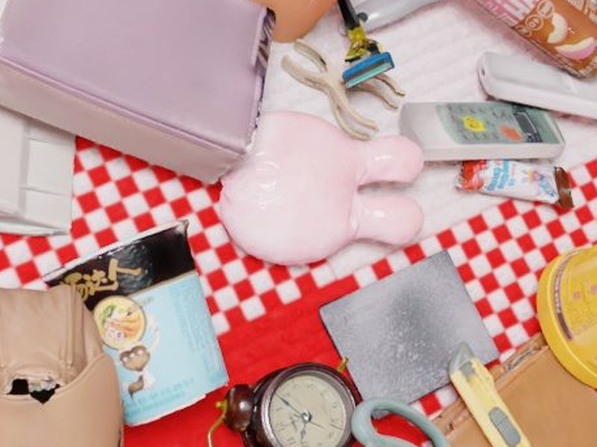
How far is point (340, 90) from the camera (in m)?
0.947
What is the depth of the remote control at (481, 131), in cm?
98.2
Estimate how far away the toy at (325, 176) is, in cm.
92.3
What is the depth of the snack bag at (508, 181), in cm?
98.8
